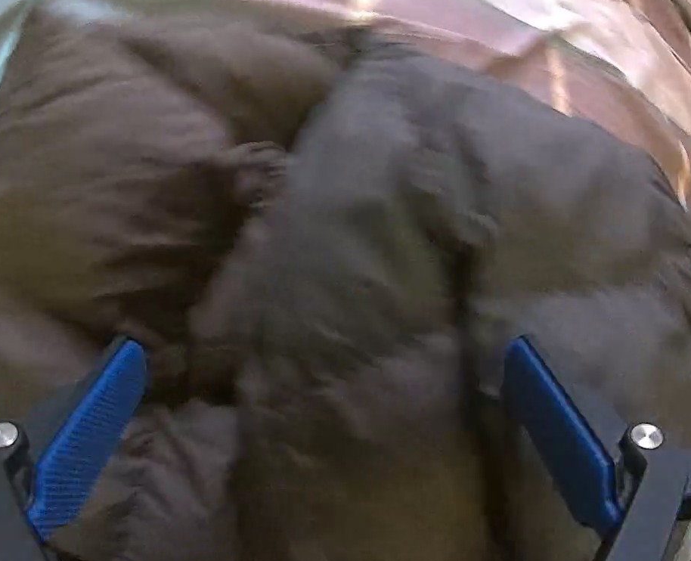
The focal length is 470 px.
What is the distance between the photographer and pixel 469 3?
310mm

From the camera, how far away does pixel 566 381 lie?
0.096 meters

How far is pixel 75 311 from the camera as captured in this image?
6.43 inches

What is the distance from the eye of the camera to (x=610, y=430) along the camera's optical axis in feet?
0.262

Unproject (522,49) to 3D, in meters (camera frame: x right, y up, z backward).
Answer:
(0.149, 0.182, -0.326)

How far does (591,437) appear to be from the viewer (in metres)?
0.080

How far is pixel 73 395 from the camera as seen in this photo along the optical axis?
8.5 cm

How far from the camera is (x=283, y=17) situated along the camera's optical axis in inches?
9.21

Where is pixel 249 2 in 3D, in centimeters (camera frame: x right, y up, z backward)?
(-5.4, 15.7, -22.6)

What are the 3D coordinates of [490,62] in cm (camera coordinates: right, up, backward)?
(11.0, 15.7, -30.5)

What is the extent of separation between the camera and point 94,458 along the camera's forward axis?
3.36 inches

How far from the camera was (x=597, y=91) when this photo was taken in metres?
0.363
